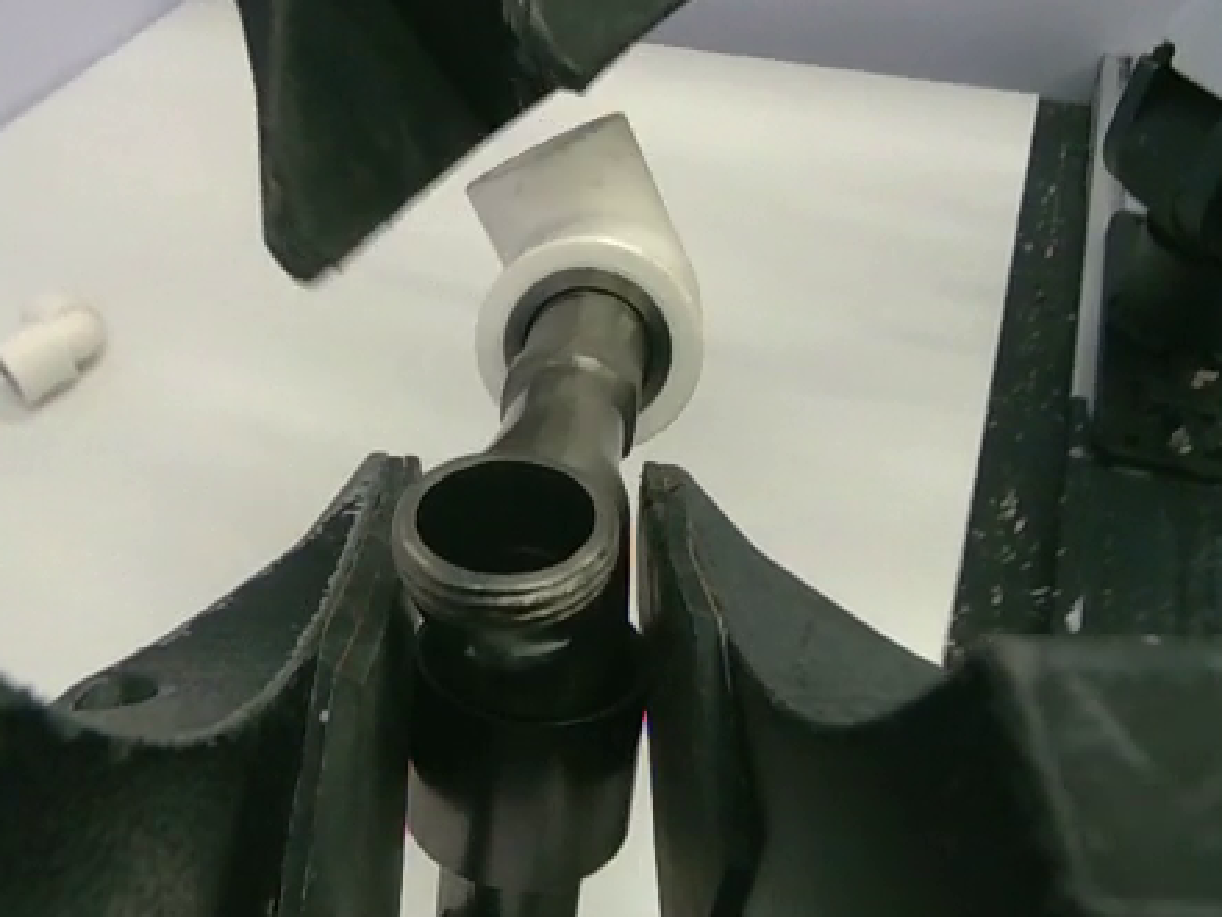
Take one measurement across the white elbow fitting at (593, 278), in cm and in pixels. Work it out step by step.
Physical size ≈ 3.2 cm
Endpoints: (496, 285), (693, 272)
Apparent size = sqrt((693 - 496)^2 + (285 - 272)^2) = 197 px
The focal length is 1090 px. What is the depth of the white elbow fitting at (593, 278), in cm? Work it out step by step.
Depth = focal length * physical size / apparent size = 1090 * 3.2 / 197 = 17.7 cm
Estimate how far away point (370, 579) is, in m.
0.101
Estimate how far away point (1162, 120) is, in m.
0.468
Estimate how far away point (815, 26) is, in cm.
82.5
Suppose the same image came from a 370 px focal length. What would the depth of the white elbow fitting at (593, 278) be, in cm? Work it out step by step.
Depth = focal length * physical size / apparent size = 370 * 3.2 / 197 = 6.0 cm
